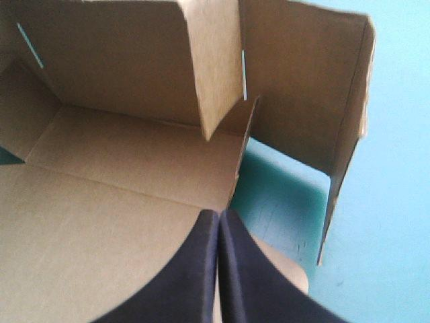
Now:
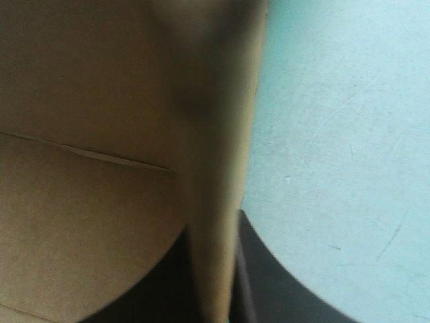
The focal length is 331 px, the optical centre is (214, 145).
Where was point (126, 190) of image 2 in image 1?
[169, 154]
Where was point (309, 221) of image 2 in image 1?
[262, 154]
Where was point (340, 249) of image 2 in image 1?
[278, 162]
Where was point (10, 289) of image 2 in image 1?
[122, 206]
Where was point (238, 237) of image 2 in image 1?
on the gripper
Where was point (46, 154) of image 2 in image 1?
[124, 145]
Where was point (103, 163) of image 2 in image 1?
[154, 145]
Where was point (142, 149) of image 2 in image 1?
[173, 134]
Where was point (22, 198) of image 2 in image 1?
[117, 167]
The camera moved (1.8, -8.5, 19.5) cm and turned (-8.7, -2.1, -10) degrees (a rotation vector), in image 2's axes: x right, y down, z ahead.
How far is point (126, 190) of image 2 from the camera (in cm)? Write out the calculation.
Same point in image 1: (169, 154)
Lens distortion: small
With the camera's turn undone = (169, 154) rotated by (8.7, 2.1, 10) degrees = (184, 97)
Disparity in y = 97 - 190 = -93 px
Pixels from centre = 97 - 145 = -48 px
Depth = (focal length * move down - pixels from centre * move ahead) / disparity = (331 * (-8.5) - (-48) * 19.5) / (-93) = (-2813.5 - (-936)) / (-93) = -1877.5 / (-93) = 20.2 cm
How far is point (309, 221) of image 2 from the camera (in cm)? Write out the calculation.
Same point in image 1: (262, 154)
Lens distortion: small
With the camera's turn undone = (262, 154) rotated by (8.7, 2.1, 10) degrees = (277, 113)
Disparity in y = 113 - 221 = -108 px
Pixels from centre = 113 - 145 = -32 px
Depth = (focal length * move down - pixels from centre * move ahead) / disparity = (331 * (-8.5) - (-32) * 19.5) / (-108) = (-2813.5 - (-624)) / (-108) = -2189.5 / (-108) = 20.3 cm
